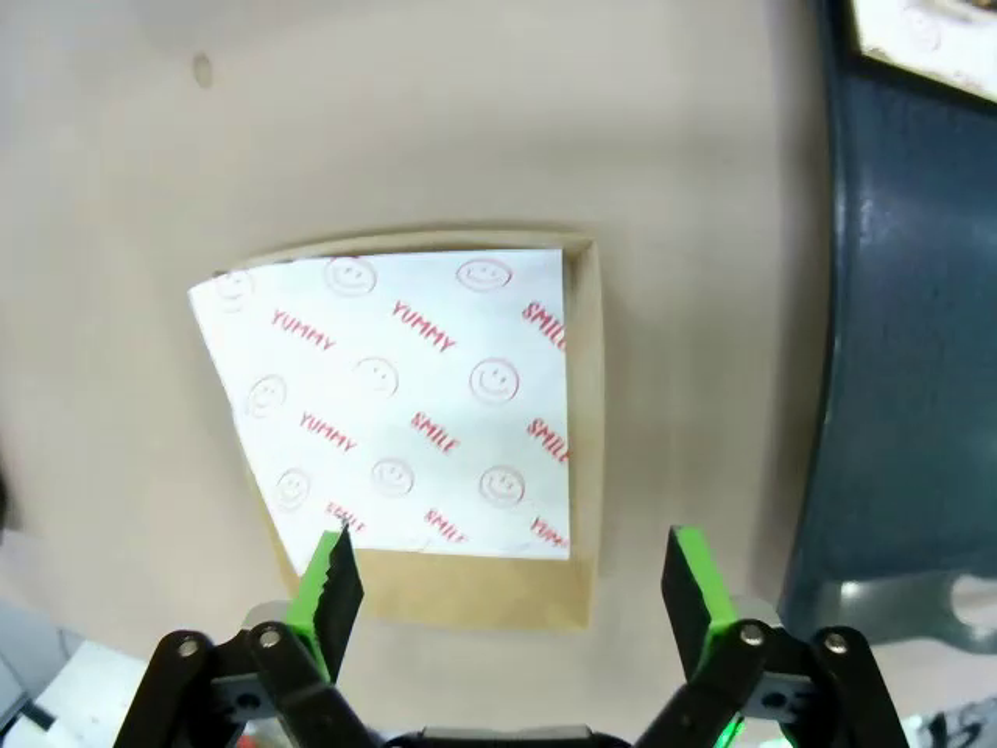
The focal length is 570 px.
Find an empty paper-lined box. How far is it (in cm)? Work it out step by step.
Pixel: (438, 585)
Opposite edges: (236, 428), (603, 428)
Size in the image = 603 - 236 = 367 px
Physical size ≈ 13.5 cm
Depth = focal length · physical size / size in the image = 570 · 13.5 / 367 = 21.0 cm
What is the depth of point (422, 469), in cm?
22.6
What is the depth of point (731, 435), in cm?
20.1
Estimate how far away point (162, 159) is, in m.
0.199
